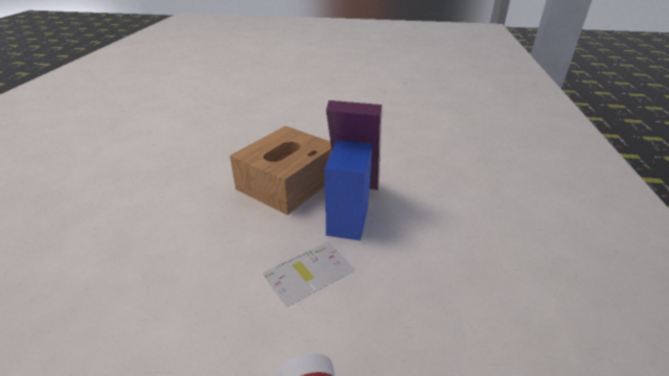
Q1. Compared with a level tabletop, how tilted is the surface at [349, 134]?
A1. 66°.

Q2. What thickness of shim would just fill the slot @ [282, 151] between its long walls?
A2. 2.9 cm.

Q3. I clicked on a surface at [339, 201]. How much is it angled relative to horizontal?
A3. 90°.

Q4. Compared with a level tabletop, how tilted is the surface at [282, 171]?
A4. 1°.

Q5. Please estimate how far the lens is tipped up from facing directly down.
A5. 55°.

